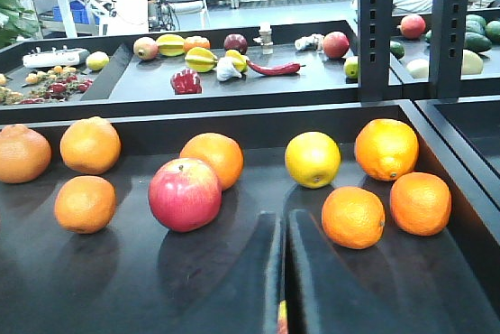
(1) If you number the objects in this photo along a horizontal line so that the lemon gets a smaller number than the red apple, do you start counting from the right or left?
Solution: right
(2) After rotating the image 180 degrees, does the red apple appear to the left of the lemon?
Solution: no
